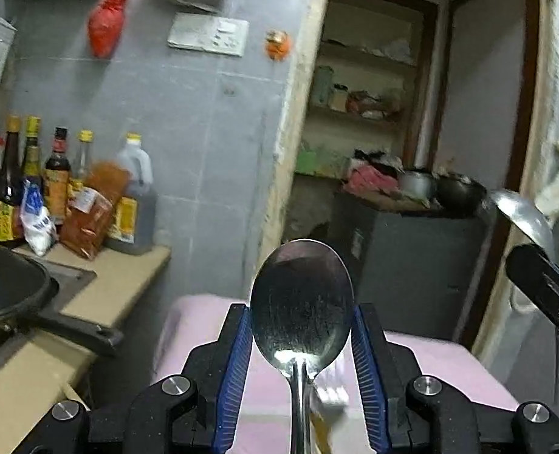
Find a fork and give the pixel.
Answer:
(332, 394)

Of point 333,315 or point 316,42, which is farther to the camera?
point 316,42

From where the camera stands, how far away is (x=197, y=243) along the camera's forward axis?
86.7 cm

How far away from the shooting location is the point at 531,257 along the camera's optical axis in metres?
0.140

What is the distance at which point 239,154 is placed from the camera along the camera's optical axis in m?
0.828

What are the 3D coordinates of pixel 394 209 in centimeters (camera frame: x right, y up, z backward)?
(40.0, 6.0, -126.6)

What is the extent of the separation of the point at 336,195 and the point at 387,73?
96.7 cm

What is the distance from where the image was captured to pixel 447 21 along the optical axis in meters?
1.799

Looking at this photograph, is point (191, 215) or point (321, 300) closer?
point (321, 300)

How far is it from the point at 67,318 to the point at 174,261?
0.499 meters

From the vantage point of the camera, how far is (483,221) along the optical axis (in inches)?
51.24

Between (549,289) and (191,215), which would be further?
(191,215)

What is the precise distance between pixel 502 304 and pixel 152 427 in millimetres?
1135

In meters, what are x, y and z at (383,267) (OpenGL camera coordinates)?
(0.366, -0.146, -1.284)

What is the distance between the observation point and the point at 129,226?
742 mm

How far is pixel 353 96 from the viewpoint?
6.805 ft

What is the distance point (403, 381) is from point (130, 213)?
741 mm

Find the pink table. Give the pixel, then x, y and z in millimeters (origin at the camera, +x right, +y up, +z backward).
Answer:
[447, 369], at (257, -223, -505)

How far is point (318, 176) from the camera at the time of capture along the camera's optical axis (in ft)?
6.981
